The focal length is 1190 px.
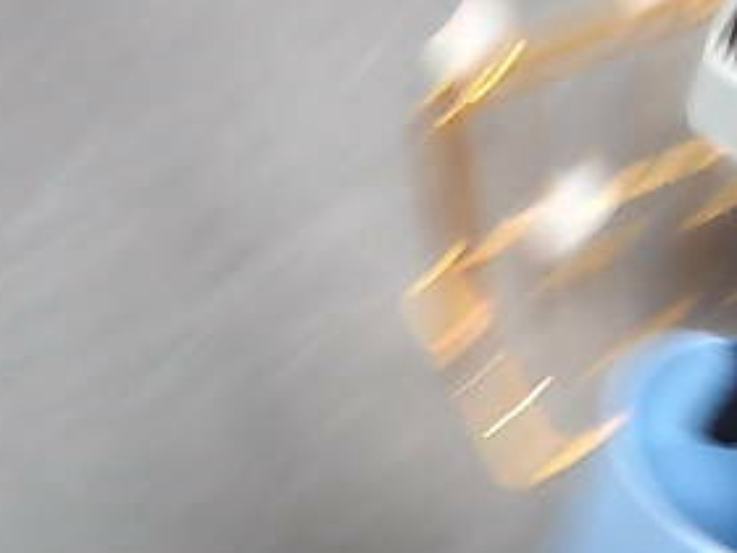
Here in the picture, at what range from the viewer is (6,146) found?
718 millimetres

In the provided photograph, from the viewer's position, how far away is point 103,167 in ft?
2.281

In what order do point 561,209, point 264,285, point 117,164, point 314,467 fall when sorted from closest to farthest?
point 561,209 < point 314,467 < point 264,285 < point 117,164

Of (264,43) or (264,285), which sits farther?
(264,43)

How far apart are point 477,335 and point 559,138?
0.135 m

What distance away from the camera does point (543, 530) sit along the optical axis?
0.505 m

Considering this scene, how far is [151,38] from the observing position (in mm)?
754

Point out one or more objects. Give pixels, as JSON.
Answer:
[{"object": "blurred gold rack", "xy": [530, 240]}]

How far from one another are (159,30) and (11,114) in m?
0.098

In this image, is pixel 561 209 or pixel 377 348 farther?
pixel 377 348

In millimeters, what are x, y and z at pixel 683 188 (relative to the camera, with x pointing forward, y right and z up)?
(608, 161, 46)

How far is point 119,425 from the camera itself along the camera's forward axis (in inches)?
22.99

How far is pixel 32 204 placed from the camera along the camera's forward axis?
0.687m

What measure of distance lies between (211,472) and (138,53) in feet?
0.972

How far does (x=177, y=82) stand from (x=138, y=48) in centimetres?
4.1

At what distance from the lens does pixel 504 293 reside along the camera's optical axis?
0.590 metres

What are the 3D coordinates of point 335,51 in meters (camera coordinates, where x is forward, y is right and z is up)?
(0.722, -0.017, 0.130)

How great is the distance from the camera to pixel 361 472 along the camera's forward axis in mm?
542
